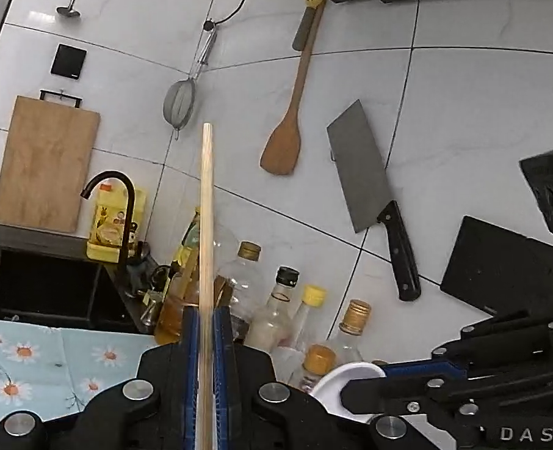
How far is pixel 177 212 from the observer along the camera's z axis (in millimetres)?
988

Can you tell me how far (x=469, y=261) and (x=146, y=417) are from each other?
1.310 ft

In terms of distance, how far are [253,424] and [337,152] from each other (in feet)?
1.716

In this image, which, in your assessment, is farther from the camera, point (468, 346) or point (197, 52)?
point (197, 52)

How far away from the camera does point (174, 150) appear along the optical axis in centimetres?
108.4

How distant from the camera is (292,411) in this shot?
2.94 inches

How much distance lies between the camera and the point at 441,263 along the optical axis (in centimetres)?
41.8

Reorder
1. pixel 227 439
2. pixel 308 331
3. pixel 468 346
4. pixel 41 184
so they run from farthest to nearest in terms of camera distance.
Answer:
pixel 41 184
pixel 308 331
pixel 468 346
pixel 227 439

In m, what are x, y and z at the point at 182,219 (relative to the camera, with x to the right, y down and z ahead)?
(-0.246, -0.014, 0.965)

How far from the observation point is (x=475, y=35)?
1.318 feet

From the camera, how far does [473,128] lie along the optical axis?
15.90 inches

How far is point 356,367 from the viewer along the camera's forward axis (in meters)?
0.168

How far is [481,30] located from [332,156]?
298mm

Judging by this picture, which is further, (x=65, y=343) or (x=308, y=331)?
(x=65, y=343)

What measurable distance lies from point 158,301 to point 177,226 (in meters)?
0.280

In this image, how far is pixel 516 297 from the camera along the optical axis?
1.095 ft

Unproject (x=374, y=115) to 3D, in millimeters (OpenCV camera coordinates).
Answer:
(148, -158, 527)

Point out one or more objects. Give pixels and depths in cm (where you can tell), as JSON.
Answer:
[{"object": "white spoon", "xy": [340, 380], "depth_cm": 16.7}, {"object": "single chopstick", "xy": [206, 256]}]
